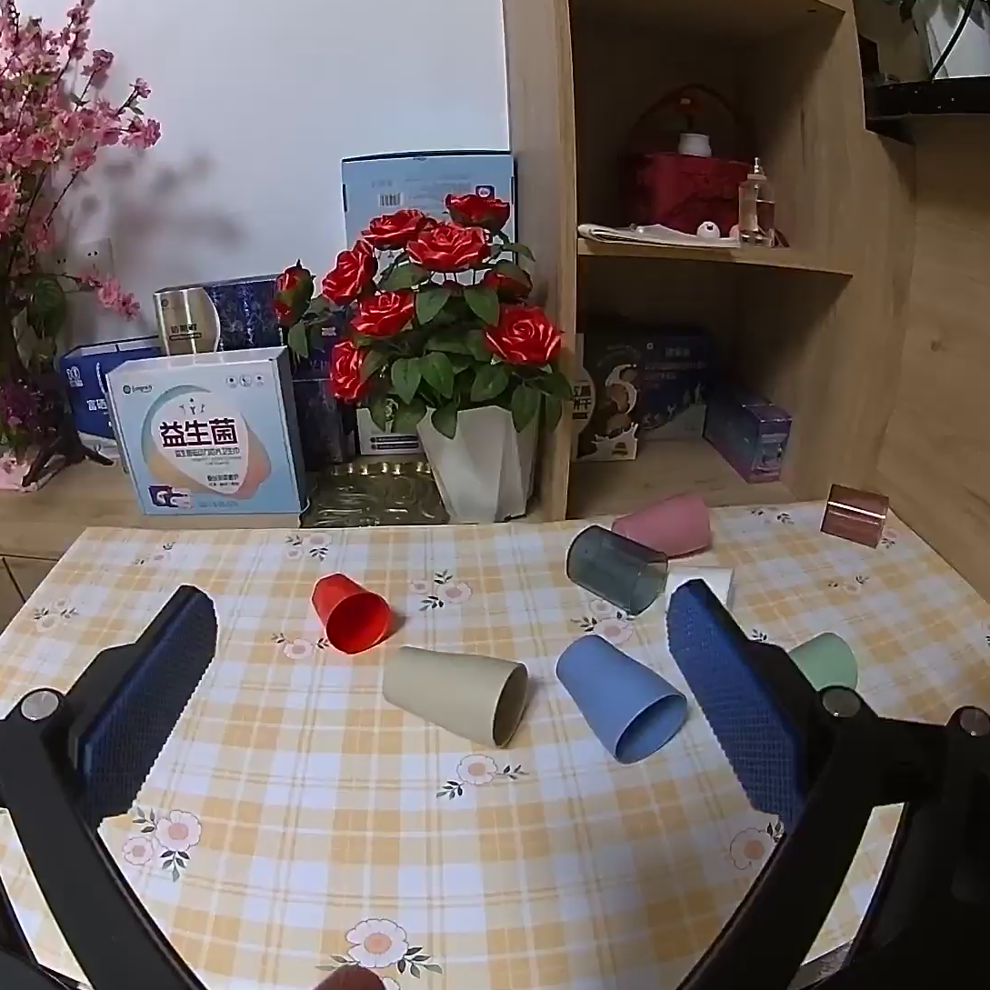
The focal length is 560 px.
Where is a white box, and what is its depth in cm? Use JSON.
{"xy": [211, 436], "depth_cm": 75.6}
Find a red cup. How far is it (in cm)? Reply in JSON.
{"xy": [352, 614], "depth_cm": 52.6}
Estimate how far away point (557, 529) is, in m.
0.697
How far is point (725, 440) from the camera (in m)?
0.898
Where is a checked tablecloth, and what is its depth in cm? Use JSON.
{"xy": [297, 823], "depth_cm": 32.9}
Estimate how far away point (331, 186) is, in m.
0.900
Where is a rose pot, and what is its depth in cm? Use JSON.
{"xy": [475, 450], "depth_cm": 68.7}
